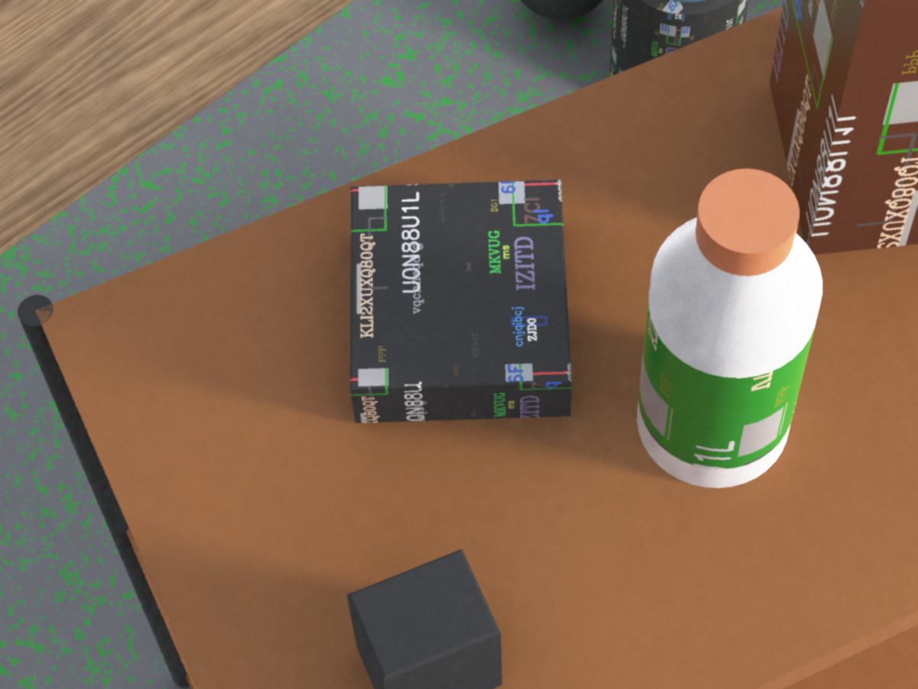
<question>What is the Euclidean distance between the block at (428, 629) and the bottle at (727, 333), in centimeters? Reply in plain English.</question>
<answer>The estimated distance from the bottle at (727, 333) to the block at (428, 629) is 13.1cm.</answer>
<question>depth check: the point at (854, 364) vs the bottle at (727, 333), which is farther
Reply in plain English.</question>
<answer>In this photo, of the point at (854, 364) and the bottle at (727, 333), the more distant one is the point at (854, 364).</answer>
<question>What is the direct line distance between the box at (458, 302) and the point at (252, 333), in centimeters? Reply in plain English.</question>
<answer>The estimated distance from the point at (252, 333) to the box at (458, 302) is 8.1cm.</answer>
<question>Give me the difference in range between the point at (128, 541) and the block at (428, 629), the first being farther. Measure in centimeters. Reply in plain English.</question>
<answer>The distance from the camera to the point at (128, 541) minus the distance to the block at (428, 629) comes out to 28.7cm.</answer>
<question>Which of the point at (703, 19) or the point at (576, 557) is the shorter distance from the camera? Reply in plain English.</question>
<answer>Of the point at (703, 19) and the point at (576, 557), the shallower in depth is the point at (576, 557).</answer>
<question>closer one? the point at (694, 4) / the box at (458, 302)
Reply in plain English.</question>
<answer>Measured from the camera, the closer of the point at (694, 4) and the box at (458, 302) is the box at (458, 302).</answer>
